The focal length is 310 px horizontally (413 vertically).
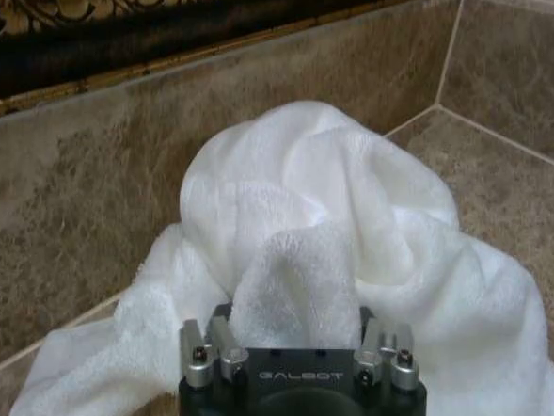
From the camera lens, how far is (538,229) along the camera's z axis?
281 mm

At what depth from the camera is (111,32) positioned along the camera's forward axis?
17.5 cm

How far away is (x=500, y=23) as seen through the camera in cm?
35.5

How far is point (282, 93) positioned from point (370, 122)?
0.445 feet

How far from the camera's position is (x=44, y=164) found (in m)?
0.176

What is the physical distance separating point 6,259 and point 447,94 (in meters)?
0.478

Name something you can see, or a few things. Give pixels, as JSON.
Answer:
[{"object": "towel", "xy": [300, 267]}]

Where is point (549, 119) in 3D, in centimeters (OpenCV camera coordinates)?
(30.4, -7.4, 34.2)

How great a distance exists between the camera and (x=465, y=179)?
1.073 ft

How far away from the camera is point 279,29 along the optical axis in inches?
9.61

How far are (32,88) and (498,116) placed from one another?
1.511ft

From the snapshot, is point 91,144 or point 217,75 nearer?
point 91,144

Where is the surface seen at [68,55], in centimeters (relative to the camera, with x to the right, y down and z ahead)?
(-11.5, -6.3, 16.7)

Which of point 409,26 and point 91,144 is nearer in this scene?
point 91,144

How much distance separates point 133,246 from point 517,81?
16.89 inches

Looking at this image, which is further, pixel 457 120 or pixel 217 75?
pixel 457 120

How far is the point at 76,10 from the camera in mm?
161

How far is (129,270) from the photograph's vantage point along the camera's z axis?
9.24 inches
